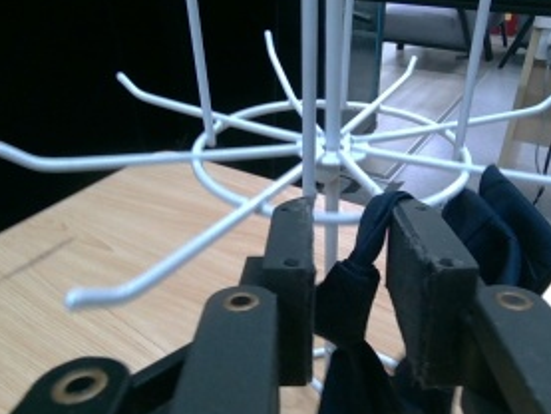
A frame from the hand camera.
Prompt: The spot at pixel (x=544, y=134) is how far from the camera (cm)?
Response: 127.0 centimeters

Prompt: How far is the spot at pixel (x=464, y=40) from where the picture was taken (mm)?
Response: 2793 millimeters

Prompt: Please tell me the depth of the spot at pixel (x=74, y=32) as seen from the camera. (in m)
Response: 1.189 meters

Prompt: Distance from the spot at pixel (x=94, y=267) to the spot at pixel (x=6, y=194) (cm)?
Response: 90.8 centimeters

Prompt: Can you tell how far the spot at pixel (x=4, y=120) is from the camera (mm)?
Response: 1111 millimeters

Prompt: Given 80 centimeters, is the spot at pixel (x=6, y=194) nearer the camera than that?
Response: No

